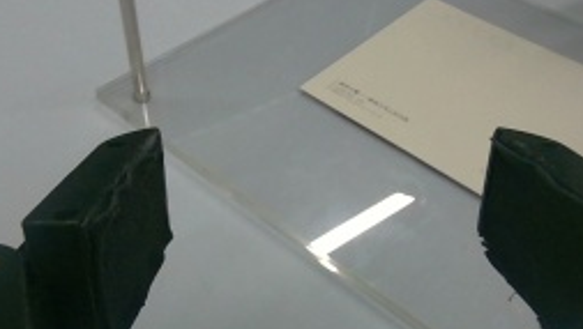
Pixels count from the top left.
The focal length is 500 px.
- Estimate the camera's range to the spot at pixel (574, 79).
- Somewhere near 26.9 centimetres.
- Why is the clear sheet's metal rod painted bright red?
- It isn't red; it's silvery.
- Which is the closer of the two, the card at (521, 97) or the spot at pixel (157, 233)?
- Pretty sure it's the spot at pixel (157, 233).
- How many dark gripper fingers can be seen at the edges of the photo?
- Two
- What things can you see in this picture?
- A cream card, a clear sheet, a metal rod and two dark gripper fingers
